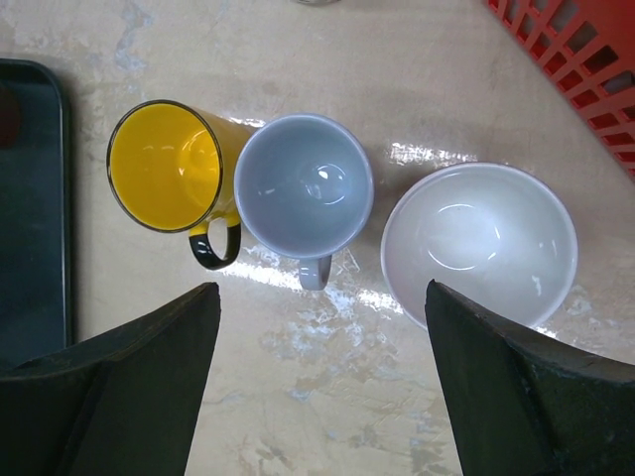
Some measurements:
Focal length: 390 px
Q: Give the vector from the gripper fingertips to the blue-grey mug in centimetres, in the camera frame with x right, y down, z forward.
A: (-1.6, -6.8, 15.1)
